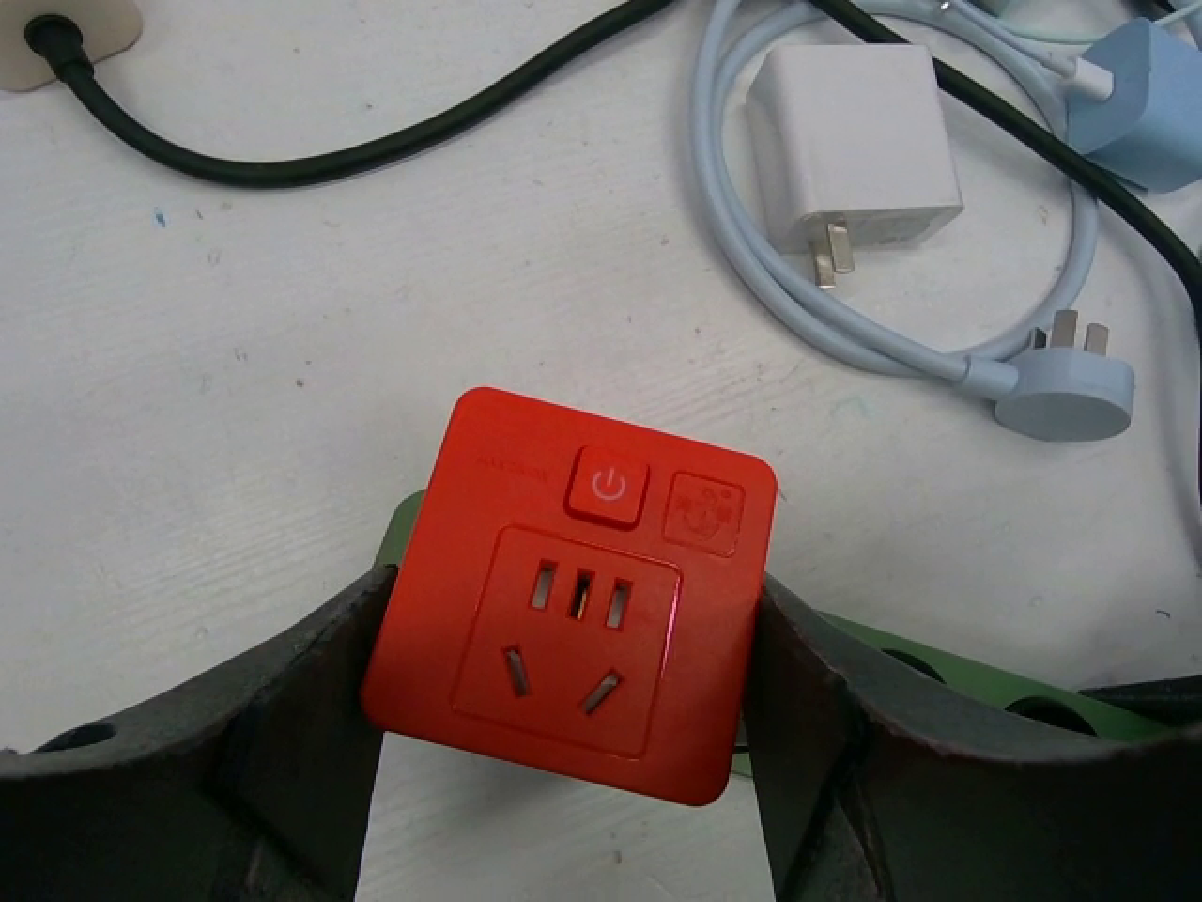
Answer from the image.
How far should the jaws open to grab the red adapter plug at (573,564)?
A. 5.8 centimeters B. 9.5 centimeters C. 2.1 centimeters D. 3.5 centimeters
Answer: A
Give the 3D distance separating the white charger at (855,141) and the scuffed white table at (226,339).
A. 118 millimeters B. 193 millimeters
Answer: B
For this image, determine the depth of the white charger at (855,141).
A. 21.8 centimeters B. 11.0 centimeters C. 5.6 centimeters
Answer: A
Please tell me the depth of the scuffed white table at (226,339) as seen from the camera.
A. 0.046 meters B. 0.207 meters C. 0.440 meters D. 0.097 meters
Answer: B
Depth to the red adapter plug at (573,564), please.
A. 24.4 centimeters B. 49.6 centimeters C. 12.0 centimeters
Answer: C
